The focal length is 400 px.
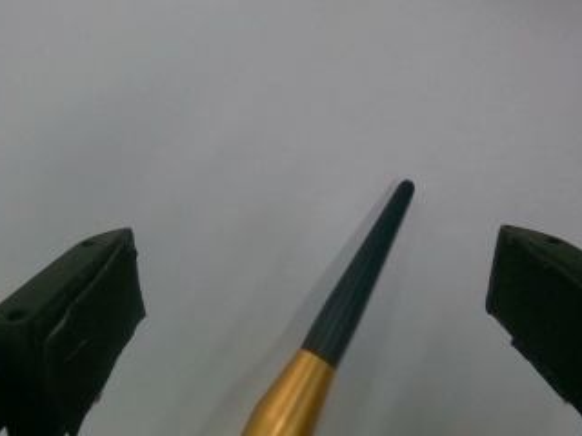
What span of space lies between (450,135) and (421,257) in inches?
2.94

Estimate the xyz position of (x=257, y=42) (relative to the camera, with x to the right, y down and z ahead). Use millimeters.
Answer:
(-20, -106, 237)

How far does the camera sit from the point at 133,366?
17.0 centimetres

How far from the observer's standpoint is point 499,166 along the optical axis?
0.219m

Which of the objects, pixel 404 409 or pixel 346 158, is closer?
pixel 404 409

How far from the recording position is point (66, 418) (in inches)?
2.54

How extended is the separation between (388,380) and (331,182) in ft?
0.324

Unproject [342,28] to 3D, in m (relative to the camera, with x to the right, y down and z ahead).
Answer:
(0.032, -0.118, 0.246)

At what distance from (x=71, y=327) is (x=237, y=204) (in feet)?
0.449

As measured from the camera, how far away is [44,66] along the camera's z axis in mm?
221

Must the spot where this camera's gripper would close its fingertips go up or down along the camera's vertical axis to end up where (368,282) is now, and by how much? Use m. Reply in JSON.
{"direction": "down", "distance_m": 0.022}

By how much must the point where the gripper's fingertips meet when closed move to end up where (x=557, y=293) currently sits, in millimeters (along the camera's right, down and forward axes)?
(46, 7, -37)

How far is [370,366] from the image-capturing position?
17.8cm

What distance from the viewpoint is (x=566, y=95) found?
0.785 ft

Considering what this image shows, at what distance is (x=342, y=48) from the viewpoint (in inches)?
9.45

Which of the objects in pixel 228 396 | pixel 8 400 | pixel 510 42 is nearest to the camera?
pixel 8 400

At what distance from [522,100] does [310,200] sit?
14.3cm

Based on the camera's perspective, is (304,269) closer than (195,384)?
No

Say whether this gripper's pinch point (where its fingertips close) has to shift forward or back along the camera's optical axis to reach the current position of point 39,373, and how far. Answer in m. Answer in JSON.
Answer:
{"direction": "back", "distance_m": 0.055}

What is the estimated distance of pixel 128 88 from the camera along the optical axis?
8.65 inches

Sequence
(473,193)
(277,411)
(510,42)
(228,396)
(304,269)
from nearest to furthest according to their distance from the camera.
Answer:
1. (277,411)
2. (228,396)
3. (304,269)
4. (473,193)
5. (510,42)

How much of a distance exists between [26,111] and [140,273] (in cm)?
11.5

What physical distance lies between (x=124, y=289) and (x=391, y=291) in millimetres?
137

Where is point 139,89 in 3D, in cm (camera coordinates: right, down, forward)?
(-8.6, -7.3, 22.0)

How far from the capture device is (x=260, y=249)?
19.3 cm

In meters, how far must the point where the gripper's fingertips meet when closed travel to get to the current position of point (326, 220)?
0.088

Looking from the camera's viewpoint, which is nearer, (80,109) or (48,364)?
(48,364)
